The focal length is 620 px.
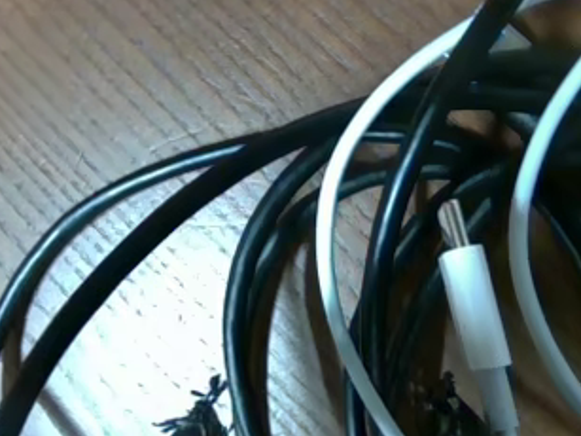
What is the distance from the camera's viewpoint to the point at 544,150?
10.7 cm

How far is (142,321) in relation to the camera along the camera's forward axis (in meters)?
0.146

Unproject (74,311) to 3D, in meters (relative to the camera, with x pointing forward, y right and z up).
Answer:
(0.143, -0.050, -0.022)

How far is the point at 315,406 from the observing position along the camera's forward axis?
13.7cm

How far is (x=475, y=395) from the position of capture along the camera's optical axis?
0.127 m

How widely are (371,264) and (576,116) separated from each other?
45 millimetres

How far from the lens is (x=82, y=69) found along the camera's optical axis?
0.142 meters

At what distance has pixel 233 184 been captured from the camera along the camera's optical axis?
134mm

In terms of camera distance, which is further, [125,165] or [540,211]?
[125,165]

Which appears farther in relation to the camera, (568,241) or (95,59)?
(95,59)

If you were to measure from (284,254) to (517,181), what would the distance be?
0.051 meters

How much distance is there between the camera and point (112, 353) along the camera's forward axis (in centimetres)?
14.9

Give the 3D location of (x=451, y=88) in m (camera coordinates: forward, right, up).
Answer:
(0.106, 0.028, 0.022)

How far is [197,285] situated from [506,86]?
7.8 cm

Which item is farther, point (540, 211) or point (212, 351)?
point (212, 351)

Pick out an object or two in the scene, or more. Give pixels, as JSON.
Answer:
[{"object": "white cord", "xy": [479, 349]}]

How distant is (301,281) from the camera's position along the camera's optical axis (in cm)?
13.4

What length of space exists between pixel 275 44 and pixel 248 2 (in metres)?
0.010
